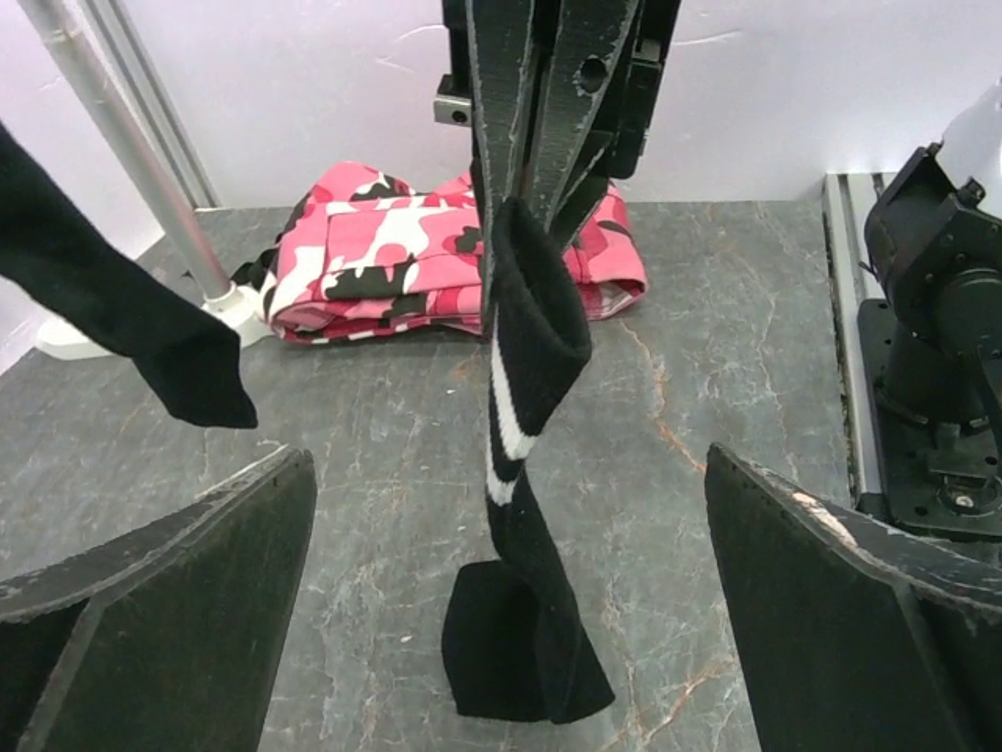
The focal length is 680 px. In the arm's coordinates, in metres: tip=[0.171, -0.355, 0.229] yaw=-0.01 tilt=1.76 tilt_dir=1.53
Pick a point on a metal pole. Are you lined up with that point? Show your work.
Metal pole: pixel (75, 47)
Spot straight below the gripper: below the picture
Gap right in the picture: about -0.268 m
Gap up in the picture: about 0.353 m
Picture right, in the arm's axes = (cos(yaw), sin(yaw)) = (cos(-0.01), sin(-0.01)) = (1.000, -0.010)
Picture up, in the arm's axes = (-sin(yaw), cos(yaw)) = (0.010, 1.000)
Move = gap right * picture right + gap up * picture up = -0.268 * (1.000, -0.010) + 0.353 * (0.010, 1.000) = (-0.264, 0.356) m
Goal = tip + move = (0.171, -0.355) + (-0.264, 0.356) = (-0.093, 0.001) m
Distance to move = sqrt((-0.264)^2 + 0.356^2) = 0.443 m
Lined up (within 0.02 m)? 0.443 >= 0.02, so no
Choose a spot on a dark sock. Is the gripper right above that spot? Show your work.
Dark sock: pixel (16, 226)
Spot straight below the gripper: below the picture
Gap right in the picture: about -0.168 m
Gap up in the picture: about 0.109 m
Picture right, in the arm's axes = (cos(yaw), sin(yaw)) = (cos(-0.01), sin(-0.01)) = (1.000, -0.010)
Picture up, in the arm's axes = (-sin(yaw), cos(yaw)) = (0.010, 1.000)
Move = gap right * picture right + gap up * picture up = -0.168 * (1.000, -0.010) + 0.109 * (0.010, 1.000) = (-0.167, 0.111) m
Goal = tip + move = (0.171, -0.355) + (-0.167, 0.111) = (0.004, -0.244) m
Distance to move = sqrt((-0.167)^2 + 0.111^2) = 0.201 m
Lined up (within 0.02 m)? 0.201 >= 0.02, so no
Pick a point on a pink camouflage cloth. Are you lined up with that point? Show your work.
Pink camouflage cloth: pixel (367, 273)
Spot straight below the gripper: below the picture
Gap right in the picture: about -0.141 m
Gap up in the picture: about 0.356 m
Picture right, in the arm's axes = (cos(yaw), sin(yaw)) = (cos(-0.01), sin(-0.01)) = (1.000, -0.010)
Picture up, in the arm's axes = (-sin(yaw), cos(yaw)) = (0.010, 1.000)
Move = gap right * picture right + gap up * picture up = -0.141 * (1.000, -0.010) + 0.356 * (0.010, 1.000) = (-0.137, 0.357) m
Goal = tip + move = (0.171, -0.355) + (-0.137, 0.357) = (0.034, 0.002) m
Distance to move = sqrt((-0.137)^2 + 0.357^2) = 0.382 m
Lined up (within 0.02 m)? 0.382 >= 0.02, so no
